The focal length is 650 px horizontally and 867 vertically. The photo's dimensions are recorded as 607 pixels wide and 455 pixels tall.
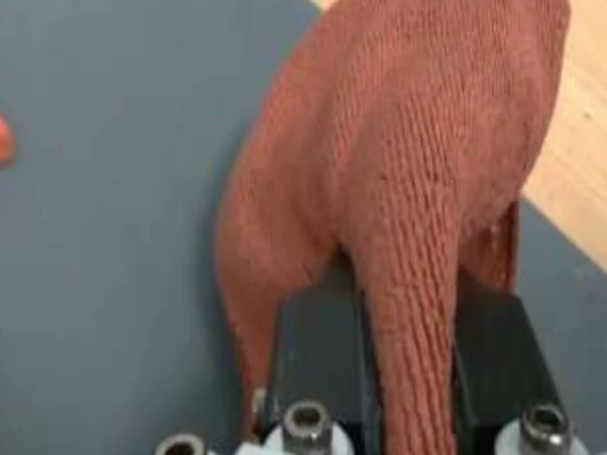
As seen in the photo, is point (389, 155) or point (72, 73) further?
point (72, 73)

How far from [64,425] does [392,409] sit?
0.088 meters

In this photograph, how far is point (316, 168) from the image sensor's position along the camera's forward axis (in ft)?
0.463

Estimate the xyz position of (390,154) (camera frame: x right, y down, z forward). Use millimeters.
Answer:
(17, -11, 126)

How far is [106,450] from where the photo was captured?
0.153 m

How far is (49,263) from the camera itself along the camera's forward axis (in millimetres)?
177

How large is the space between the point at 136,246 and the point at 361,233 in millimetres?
90

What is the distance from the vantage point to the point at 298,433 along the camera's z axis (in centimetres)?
8.9

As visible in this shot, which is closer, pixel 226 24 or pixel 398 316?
pixel 398 316

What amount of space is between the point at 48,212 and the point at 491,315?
129mm

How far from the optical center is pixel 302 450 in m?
0.089

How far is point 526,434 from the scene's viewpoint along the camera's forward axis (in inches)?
3.42

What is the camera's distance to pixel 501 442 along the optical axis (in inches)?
3.49

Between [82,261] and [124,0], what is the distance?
0.343 feet

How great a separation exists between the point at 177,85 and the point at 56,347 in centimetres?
9.7

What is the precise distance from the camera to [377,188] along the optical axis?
12.3cm

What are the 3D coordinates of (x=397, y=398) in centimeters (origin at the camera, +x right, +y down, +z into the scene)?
(1.5, 2.1, 10.2)

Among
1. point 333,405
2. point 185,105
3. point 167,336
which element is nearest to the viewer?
point 333,405

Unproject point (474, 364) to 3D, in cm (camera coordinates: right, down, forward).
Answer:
(2.8, 1.7, 10.2)

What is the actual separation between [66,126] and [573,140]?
0.802ft

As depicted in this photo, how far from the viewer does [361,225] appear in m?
0.123

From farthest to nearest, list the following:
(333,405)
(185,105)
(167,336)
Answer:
(185,105)
(167,336)
(333,405)
